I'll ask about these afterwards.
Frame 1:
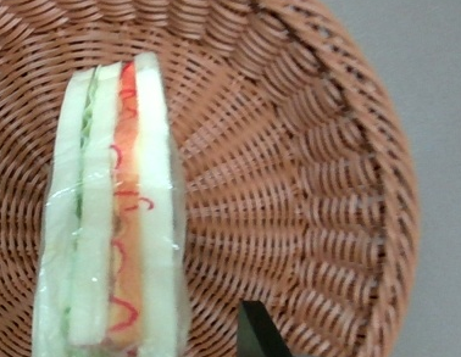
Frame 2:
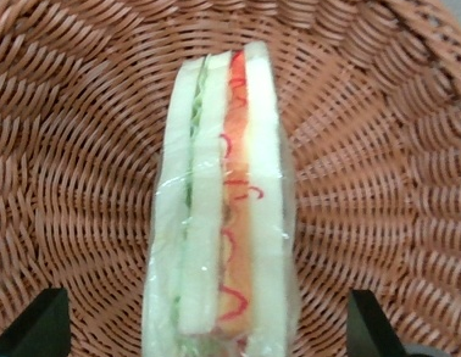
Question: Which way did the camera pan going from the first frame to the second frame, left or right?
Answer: Left.

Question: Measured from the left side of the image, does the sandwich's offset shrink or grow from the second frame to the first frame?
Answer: Shrink.

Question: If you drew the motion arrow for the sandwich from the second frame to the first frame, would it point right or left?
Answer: Left.

